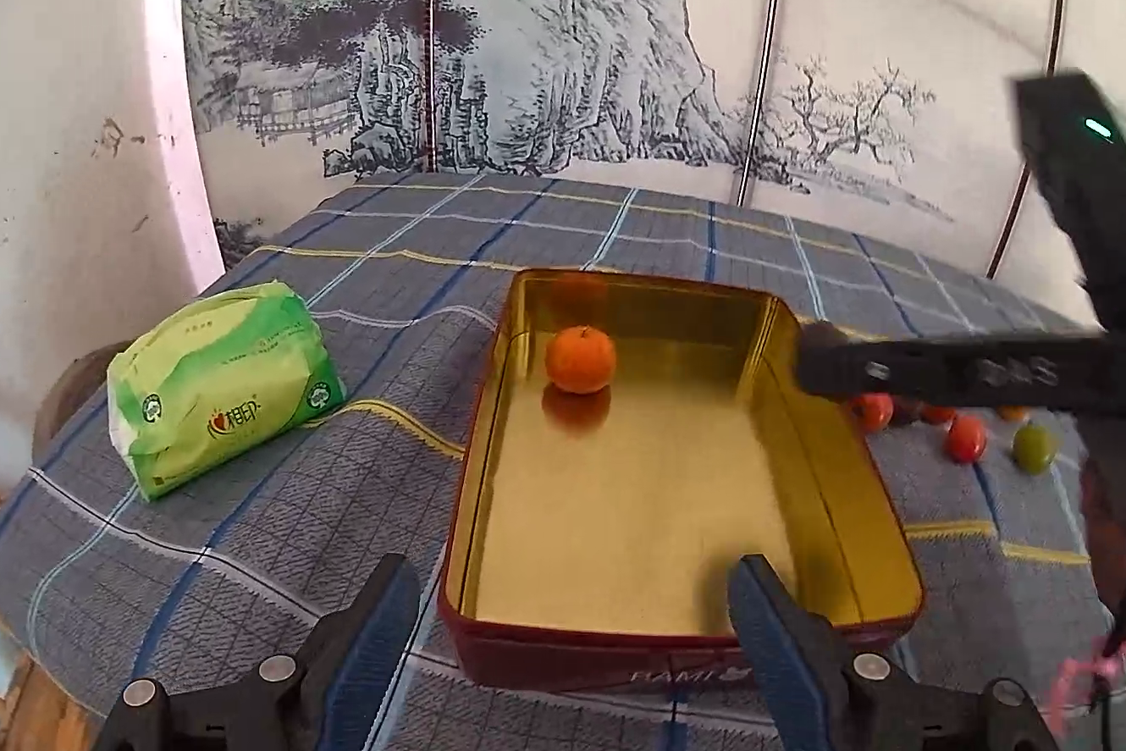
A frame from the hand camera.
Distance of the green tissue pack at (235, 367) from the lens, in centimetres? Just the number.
22.7

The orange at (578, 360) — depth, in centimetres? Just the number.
28.2

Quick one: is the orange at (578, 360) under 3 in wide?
yes

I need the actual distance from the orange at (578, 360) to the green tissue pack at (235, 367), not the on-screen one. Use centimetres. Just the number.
18.5

